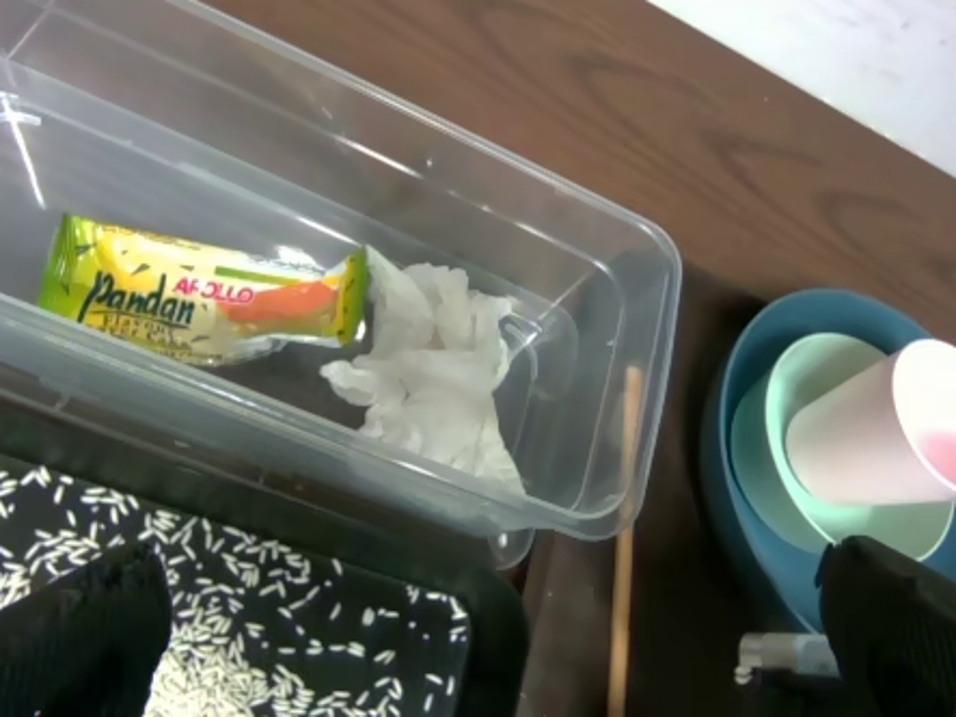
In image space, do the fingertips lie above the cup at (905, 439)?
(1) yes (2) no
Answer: 2
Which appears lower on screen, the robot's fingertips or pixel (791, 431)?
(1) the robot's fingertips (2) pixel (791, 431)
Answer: 1
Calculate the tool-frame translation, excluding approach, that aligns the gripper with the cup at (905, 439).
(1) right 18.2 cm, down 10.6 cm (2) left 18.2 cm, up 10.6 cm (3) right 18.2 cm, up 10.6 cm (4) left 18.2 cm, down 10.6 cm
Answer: 1
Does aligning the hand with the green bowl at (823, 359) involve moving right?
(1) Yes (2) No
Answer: 1
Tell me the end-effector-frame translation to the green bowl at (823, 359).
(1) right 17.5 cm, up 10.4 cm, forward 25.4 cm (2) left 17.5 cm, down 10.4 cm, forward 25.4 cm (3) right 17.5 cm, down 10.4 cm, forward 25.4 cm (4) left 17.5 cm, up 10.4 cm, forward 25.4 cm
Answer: 3
